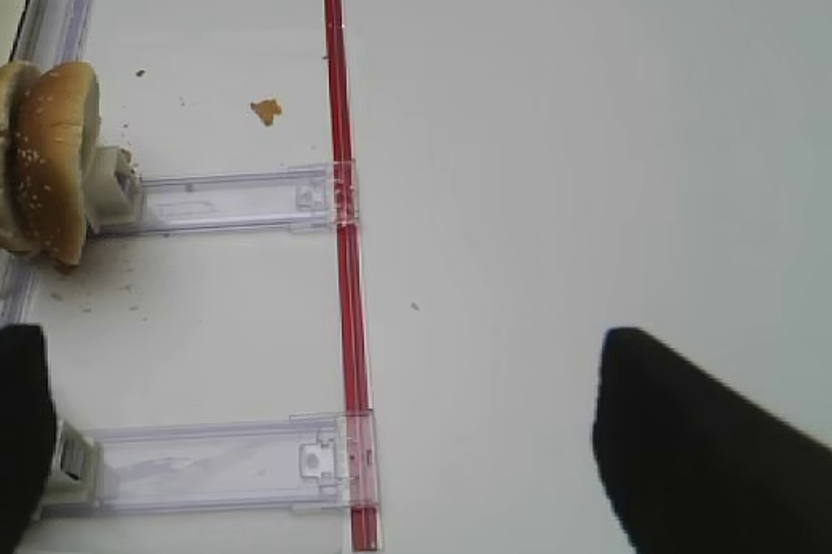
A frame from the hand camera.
Could you estimate how far the thin red strip seen at 345,232 is from the fingertips of the gripper? Measure in centimeters. No need to be exact.
About 27 cm straight-line.
